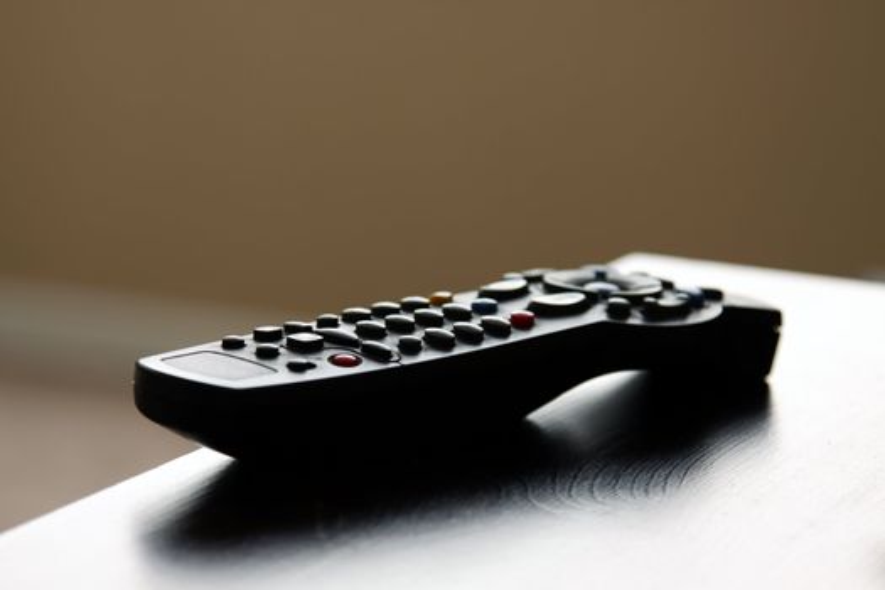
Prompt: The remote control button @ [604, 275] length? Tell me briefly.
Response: 3.5 cm end to end.

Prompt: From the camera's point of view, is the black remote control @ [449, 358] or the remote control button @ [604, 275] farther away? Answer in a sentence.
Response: The remote control button sits farther back.

